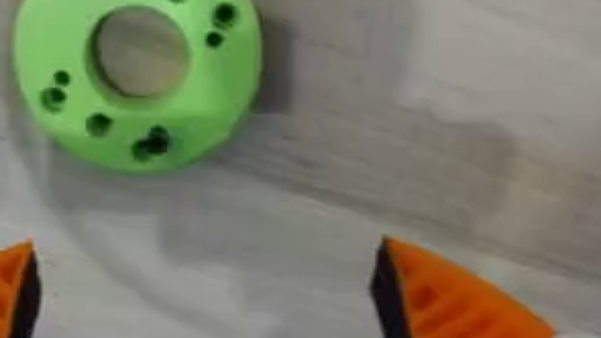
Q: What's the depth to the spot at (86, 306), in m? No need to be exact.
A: 0.31 m
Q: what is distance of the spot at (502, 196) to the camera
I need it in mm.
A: 316 mm
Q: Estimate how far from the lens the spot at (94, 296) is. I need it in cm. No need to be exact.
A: 31 cm
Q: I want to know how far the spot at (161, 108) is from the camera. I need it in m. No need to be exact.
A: 0.27 m
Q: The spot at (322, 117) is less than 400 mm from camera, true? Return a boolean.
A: True
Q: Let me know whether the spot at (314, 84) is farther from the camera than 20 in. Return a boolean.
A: False
